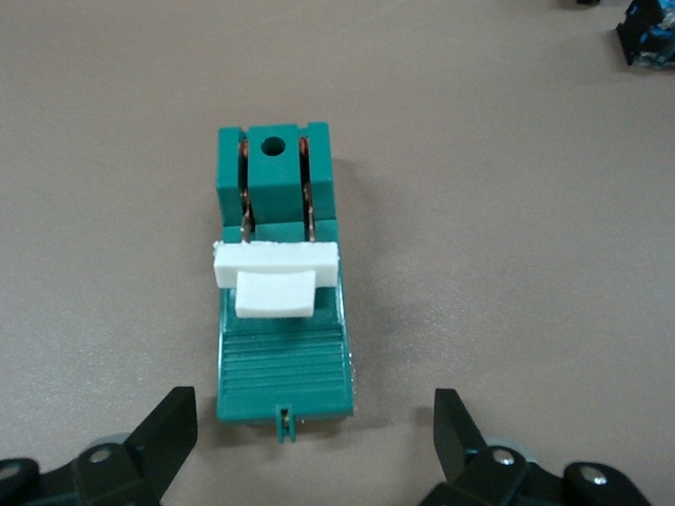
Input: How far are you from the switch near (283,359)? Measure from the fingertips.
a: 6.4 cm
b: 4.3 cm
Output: b: 4.3 cm
